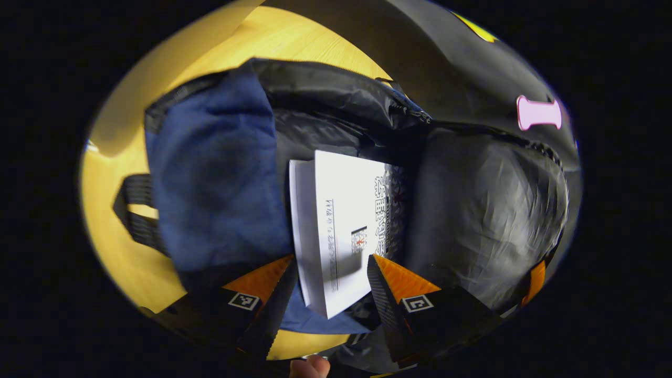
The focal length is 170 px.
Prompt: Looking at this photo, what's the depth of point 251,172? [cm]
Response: 11.6

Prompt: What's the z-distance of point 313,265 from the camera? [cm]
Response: 11.9

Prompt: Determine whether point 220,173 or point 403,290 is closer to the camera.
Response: point 403,290

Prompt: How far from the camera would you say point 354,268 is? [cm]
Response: 14.1

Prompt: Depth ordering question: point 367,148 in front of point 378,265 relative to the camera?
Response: no

